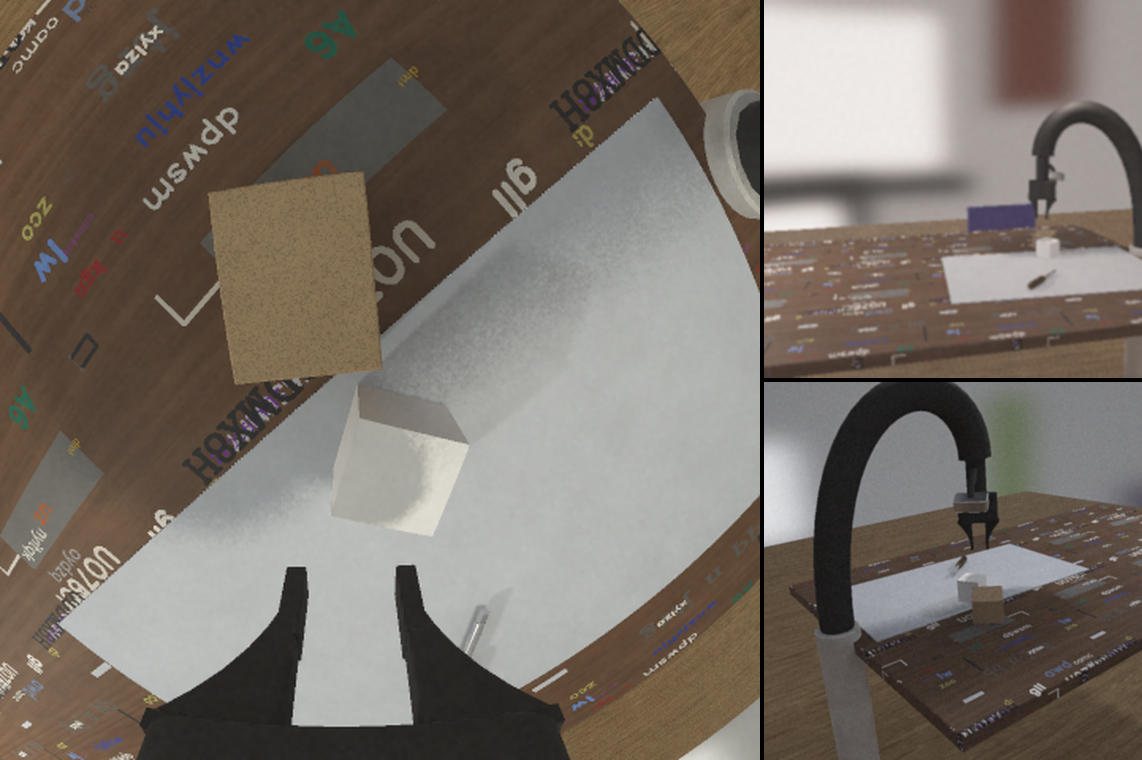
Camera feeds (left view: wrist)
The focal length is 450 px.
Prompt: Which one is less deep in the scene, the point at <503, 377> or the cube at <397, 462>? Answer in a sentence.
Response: In this photo, of the point at <503, 377> and the cube at <397, 462>, the one closer to the camera is the cube at <397, 462>.

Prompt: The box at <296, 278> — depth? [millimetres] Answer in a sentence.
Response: Seen from the camera, the box at <296, 278> lies at a depth of 177 mm.

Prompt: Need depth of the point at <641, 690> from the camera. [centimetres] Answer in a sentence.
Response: The point at <641, 690> appears at a camera distance of 178.7 cm.

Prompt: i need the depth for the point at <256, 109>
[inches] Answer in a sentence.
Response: In camera coordinates, the point at <256, 109> has a depth of 7.9 in.

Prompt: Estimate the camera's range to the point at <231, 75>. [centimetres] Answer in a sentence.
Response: The point at <231, 75> is at a depth of 19.4 cm.

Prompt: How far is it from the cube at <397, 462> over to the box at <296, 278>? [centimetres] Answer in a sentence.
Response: The cube at <397, 462> and the box at <296, 278> sit about 9.1 cm from each other.

